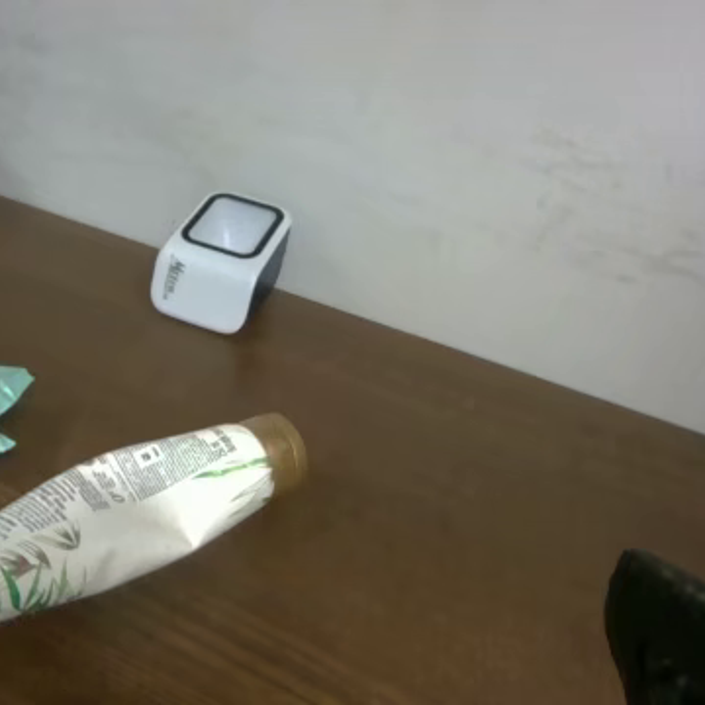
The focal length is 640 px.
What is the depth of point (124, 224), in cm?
71.1
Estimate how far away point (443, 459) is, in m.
0.454
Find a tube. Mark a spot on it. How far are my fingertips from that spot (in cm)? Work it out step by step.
Where the fingertips would meet: at (279, 583), depth ≈ 9.5 cm
Tube: at (149, 500), depth ≈ 30.3 cm
Ahead = object depth − fingertip depth = 30.3 − 9.5 = 20.8 cm
Right of the fingertips ≈ -6.2 cm
Down from the fingertips ≈ 3.7 cm
Total distance = √(ahead² + right² + down²) = √(20.8² + (-6.2)² + 3.7²) = 22.0 cm
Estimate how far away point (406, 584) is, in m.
0.341
